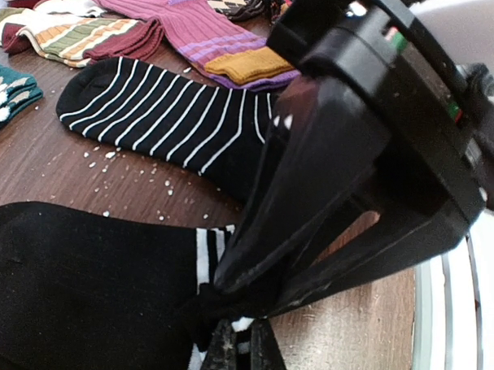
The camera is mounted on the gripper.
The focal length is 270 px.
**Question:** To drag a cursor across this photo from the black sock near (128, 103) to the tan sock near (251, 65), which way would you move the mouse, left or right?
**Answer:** right

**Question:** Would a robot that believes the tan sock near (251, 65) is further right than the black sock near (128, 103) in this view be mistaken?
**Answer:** no

